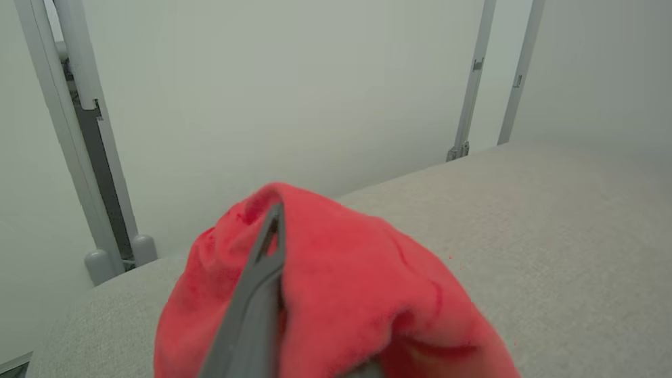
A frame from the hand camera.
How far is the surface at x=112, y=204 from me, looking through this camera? 20.9 inches
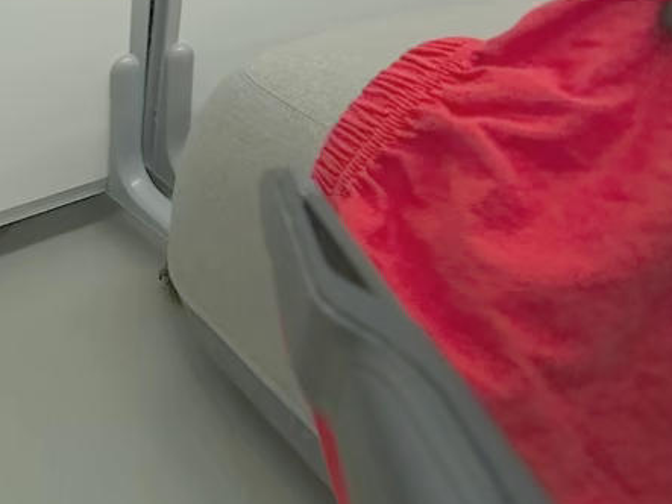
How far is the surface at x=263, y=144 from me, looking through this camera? 22.1 inches
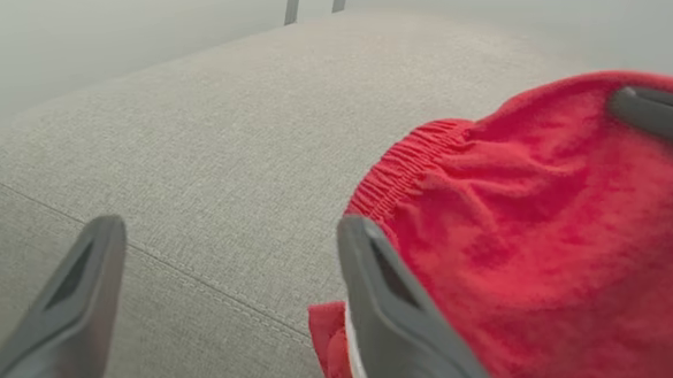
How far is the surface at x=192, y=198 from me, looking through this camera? 15.0 inches
